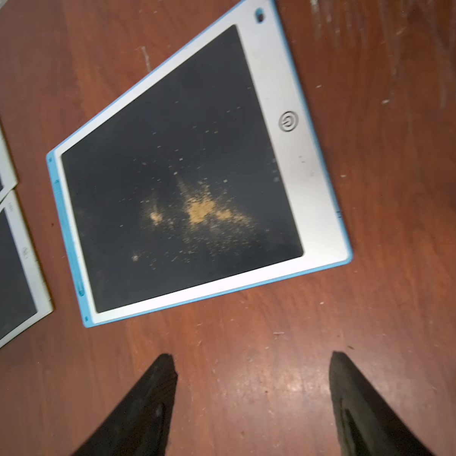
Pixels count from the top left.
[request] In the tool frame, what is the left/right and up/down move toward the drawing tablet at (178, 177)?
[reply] 6.7 centimeters left, then 2.4 centimeters up
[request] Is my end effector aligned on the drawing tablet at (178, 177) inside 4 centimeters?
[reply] No
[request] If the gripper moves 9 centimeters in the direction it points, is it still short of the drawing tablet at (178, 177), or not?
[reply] Yes
